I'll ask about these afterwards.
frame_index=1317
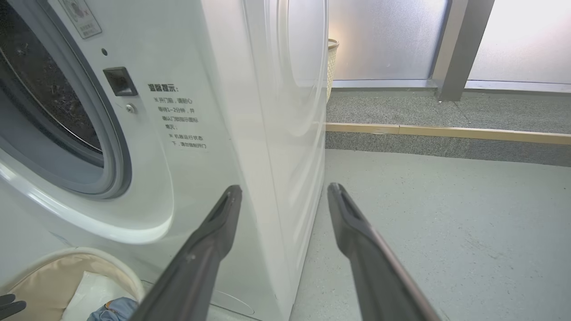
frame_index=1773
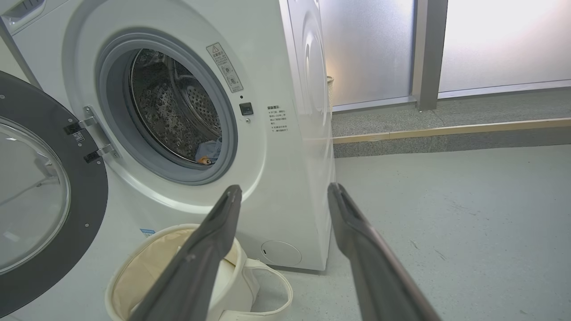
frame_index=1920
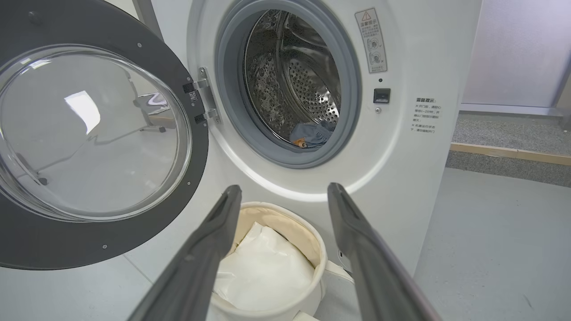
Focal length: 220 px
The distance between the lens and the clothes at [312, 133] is 22.7 in.
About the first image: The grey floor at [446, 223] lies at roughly 23.7 in from the camera.
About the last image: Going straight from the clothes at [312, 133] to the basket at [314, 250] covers 11.2 in.
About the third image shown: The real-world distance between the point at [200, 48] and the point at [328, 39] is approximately 12.7 in.
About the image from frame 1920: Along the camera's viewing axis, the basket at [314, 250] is 19.4 in out.
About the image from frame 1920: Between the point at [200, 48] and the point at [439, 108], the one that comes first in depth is the point at [439, 108].
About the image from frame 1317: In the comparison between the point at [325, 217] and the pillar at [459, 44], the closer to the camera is the point at [325, 217].
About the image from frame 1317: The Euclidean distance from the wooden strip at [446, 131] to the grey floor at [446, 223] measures 13.8 in.
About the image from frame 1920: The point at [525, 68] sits 34.8 in from the camera.
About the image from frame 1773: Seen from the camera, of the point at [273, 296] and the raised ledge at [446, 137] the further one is the raised ledge at [446, 137].
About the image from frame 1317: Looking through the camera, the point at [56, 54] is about 6.7 in away.
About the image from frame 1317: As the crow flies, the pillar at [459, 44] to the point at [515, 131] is 14.6 in.
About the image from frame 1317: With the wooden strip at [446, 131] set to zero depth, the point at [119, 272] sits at -16.6 in.
